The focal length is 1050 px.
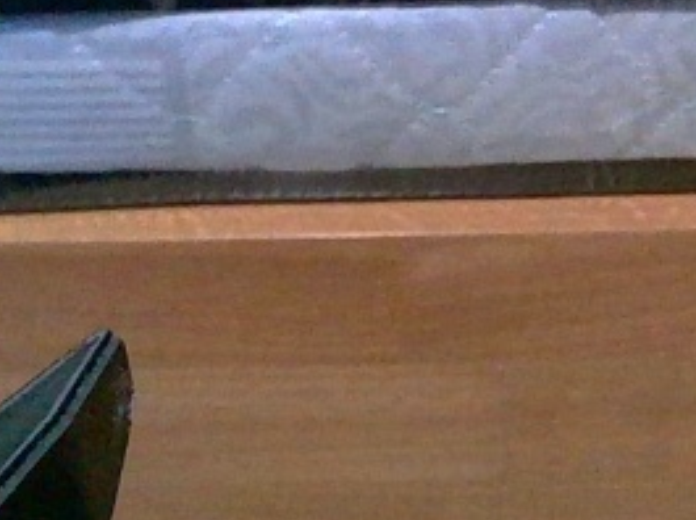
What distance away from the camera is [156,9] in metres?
0.280

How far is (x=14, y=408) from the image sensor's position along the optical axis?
90 mm

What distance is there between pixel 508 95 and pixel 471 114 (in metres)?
0.012

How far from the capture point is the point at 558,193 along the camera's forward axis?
1.024 feet

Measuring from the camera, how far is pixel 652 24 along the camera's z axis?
28.1 centimetres

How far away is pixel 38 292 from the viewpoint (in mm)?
307

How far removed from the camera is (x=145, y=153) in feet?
1.003

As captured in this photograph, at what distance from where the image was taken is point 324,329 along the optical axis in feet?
1.035

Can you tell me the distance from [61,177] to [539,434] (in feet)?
0.551

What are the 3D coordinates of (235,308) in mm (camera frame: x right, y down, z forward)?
(-32, 13, 310)

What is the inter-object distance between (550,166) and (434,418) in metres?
0.089

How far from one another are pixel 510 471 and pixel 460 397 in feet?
0.122

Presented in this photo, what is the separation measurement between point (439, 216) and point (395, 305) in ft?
0.098

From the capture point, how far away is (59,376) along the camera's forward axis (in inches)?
3.71

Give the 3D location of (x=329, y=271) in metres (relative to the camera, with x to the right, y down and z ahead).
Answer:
(-0.005, 0.003, 0.303)

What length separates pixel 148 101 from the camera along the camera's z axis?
29.6 centimetres

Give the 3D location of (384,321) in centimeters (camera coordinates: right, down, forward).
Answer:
(1.1, 1.8, 31.4)
